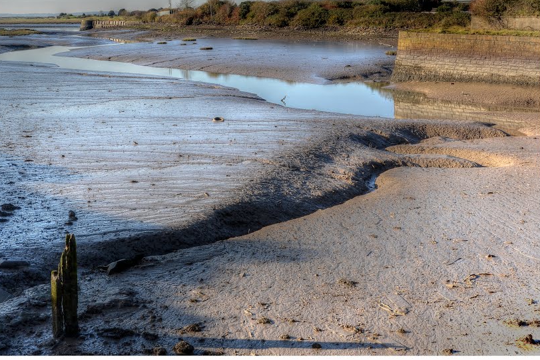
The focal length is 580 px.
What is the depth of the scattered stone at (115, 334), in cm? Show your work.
Endpoints: (97, 333), (135, 333)
Physical size ≈ 28.0 cm
Size in pixels = 135 − 97 = 38 px
Distance from the camera = focal length × physical size ÷ size in pixels = 580 × 28.0 ÷ 38 = 427.4 cm
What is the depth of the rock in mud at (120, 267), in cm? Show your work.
Endpoints: (106, 270), (133, 261)
Physical size ≈ 26.8 cm
Size in pixels = √((133 − 106)² + (270 − 261)²) = 28 px
Distance from the camera = focal length × physical size ÷ size in pixels = 580 × 26.8 ÷ 28 = 555.1 cm
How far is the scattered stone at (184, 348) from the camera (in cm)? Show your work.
Endpoints: (172, 348), (194, 348)
Physical size ≈ 15.2 cm
Size in pixels = 194 − 172 = 22 px
Distance from the camera = focal length × physical size ÷ size in pixels = 580 × 15.2 ÷ 22 = 400.7 cm
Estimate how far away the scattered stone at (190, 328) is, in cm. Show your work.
Endpoints: (179, 330), (202, 327)
Physical size ≈ 17.0 cm
Size in pixels = √((202 − 179)² + (330 − 327)²) = 23 px
Distance from the camera = focal length × physical size ÷ size in pixels = 580 × 17.0 ÷ 23 = 428.7 cm
